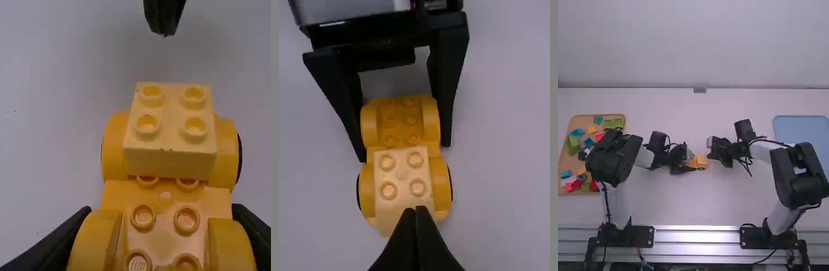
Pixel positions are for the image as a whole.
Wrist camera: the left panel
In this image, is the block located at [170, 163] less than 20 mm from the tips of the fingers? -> nope
